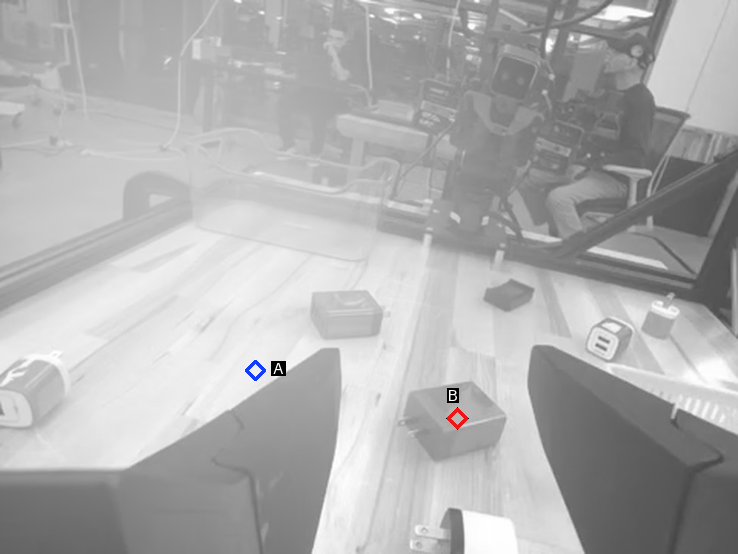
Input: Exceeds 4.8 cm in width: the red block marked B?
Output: yep
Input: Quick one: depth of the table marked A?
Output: ~39.4 cm
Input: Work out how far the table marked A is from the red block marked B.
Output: ~16.4 cm
